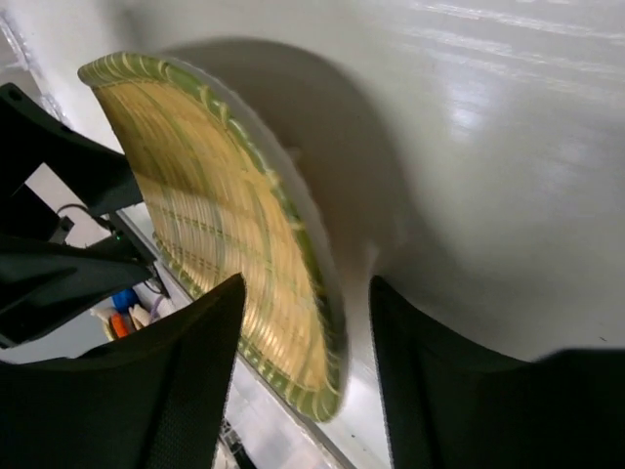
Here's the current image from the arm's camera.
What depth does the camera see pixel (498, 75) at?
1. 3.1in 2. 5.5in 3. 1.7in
1. 3.1in
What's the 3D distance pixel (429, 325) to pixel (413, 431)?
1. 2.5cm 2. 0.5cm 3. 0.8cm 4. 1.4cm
1. 2.5cm
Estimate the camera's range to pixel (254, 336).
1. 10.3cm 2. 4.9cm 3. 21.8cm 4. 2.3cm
3. 21.8cm
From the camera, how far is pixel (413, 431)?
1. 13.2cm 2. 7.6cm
2. 7.6cm
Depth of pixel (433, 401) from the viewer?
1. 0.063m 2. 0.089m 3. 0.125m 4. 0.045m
1. 0.063m
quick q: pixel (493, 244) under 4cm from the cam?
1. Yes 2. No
2. No
